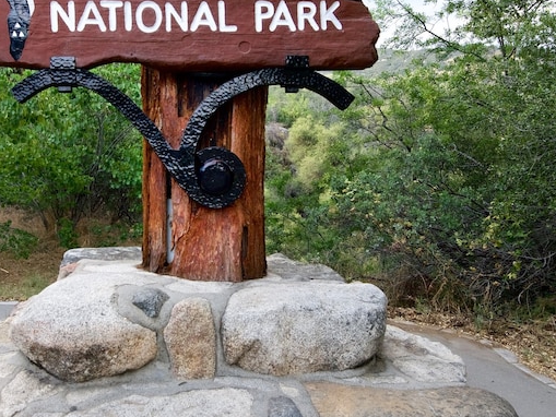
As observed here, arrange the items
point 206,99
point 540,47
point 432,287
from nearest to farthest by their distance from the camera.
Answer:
point 206,99 → point 432,287 → point 540,47

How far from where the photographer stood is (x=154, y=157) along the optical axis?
2770mm

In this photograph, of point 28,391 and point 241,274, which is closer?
point 28,391

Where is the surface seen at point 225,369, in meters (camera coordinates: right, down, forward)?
(-0.22, 0.65, 2.35)

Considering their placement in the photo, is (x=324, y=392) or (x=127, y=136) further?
(x=127, y=136)

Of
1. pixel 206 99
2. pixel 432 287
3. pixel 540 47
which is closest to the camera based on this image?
pixel 206 99

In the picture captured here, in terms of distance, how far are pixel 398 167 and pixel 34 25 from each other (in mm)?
4659

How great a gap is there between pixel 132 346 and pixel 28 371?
0.46 m

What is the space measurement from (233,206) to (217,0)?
3.19 feet

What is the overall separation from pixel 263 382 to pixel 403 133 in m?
6.06

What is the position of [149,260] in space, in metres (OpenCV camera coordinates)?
(-0.66, 0.26, 2.85)

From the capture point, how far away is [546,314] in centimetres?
522

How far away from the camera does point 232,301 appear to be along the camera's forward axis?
2.44 meters

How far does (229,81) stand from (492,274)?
11.4 ft

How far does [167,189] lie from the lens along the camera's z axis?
2.79 meters

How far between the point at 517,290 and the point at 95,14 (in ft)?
14.9

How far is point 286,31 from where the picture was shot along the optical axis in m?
2.63

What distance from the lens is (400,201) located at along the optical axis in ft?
18.4

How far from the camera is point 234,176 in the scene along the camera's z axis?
2.67 m

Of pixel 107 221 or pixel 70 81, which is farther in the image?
pixel 107 221

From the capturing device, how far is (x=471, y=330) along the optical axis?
16.7 ft

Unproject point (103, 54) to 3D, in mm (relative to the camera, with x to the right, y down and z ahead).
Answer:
(-796, -704, 2451)

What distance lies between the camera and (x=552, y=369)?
4265 millimetres
